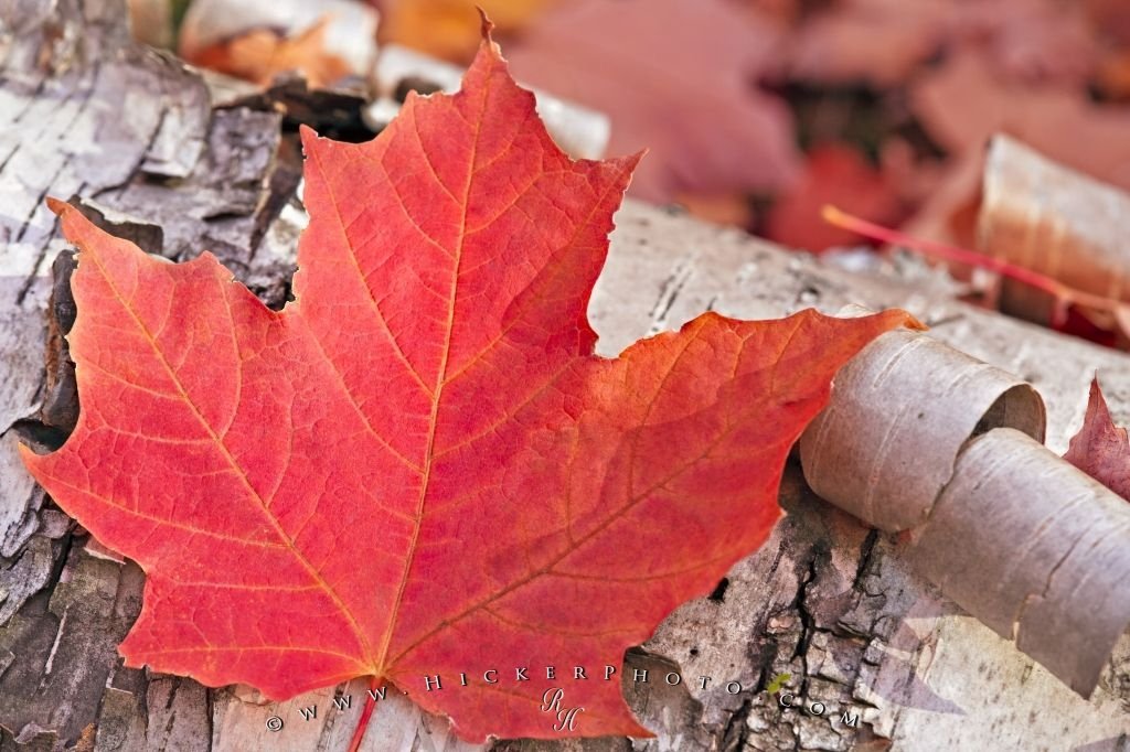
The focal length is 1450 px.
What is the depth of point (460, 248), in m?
0.170
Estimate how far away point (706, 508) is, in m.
0.162
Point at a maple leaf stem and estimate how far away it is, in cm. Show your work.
Location: (968, 260)
Edge pixels: (820, 213), (1115, 308)
Size in the image = √((1115 − 820)² + (308 − 213)²) = 310 px
Real size ≈ 5.2 cm
Depth = focal length × real size / size in the image = 1450 × 5.2 / 310 = 24.3 cm
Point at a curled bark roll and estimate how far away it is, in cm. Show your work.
Location: (906, 427)
Edge pixels: (809, 483), (1001, 371)
Size in the image = √((1001 − 809)² + (483 − 371)²) = 222 px
Real size ≈ 2.7 cm
Depth = focal length × real size / size in the image = 1450 × 2.7 / 222 = 17.6 cm
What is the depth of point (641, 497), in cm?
16.5
